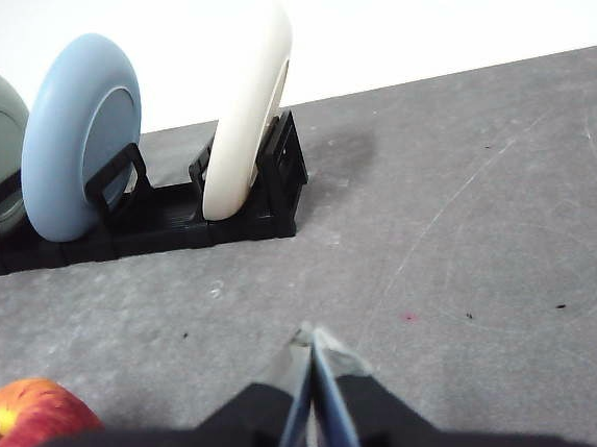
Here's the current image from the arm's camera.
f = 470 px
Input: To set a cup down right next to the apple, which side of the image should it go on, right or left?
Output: left
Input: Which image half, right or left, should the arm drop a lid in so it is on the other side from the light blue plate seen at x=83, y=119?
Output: right
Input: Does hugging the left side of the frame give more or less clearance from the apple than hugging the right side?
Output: less
